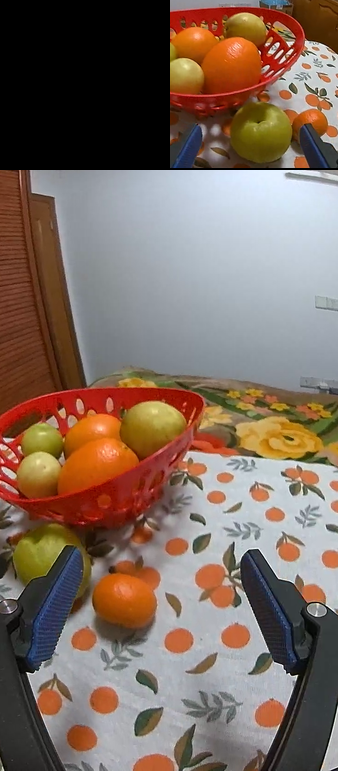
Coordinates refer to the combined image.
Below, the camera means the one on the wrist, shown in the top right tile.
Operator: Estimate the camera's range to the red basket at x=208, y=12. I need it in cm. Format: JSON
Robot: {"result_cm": 30.0}
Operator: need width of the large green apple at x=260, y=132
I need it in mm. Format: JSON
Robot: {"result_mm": 60}
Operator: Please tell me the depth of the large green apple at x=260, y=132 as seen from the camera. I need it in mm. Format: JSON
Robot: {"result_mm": 145}
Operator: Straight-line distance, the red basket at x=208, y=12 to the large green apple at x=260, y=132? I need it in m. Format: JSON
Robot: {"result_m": 0.248}
